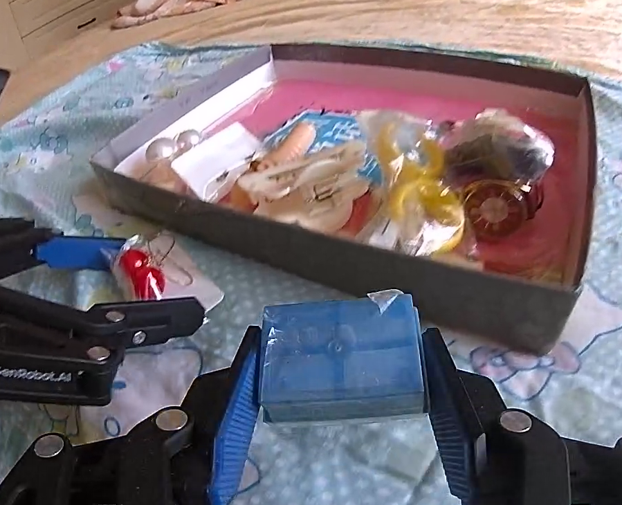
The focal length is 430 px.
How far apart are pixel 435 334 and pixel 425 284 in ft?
0.185

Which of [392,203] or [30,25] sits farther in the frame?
[30,25]

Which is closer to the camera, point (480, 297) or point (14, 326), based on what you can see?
point (14, 326)

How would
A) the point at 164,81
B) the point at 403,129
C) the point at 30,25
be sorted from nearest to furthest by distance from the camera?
the point at 403,129, the point at 164,81, the point at 30,25

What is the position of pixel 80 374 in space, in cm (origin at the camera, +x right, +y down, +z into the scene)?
(-7.5, 4.0, 12.0)

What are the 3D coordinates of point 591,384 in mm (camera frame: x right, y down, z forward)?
(110, 54, 136)

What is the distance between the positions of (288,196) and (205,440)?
0.154 meters

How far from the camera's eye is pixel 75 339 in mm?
129

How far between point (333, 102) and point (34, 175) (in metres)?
0.309

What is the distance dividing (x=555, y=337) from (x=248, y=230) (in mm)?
145

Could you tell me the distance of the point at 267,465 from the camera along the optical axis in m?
0.150

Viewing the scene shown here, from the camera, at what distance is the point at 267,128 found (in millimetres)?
327

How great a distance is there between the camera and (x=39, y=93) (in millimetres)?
630

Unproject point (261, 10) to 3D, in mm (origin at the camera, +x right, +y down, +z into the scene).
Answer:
(-96, -435, 676)

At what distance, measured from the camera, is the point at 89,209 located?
0.947 ft

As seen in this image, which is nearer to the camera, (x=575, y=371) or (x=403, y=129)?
(x=575, y=371)

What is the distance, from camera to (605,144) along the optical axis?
246mm

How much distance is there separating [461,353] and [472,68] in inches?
9.60

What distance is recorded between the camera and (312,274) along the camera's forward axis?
0.656ft

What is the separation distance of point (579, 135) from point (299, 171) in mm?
200

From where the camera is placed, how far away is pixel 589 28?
446 millimetres

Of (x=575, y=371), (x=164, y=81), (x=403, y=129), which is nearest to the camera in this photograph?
(x=575, y=371)

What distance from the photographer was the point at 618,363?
13.8 centimetres
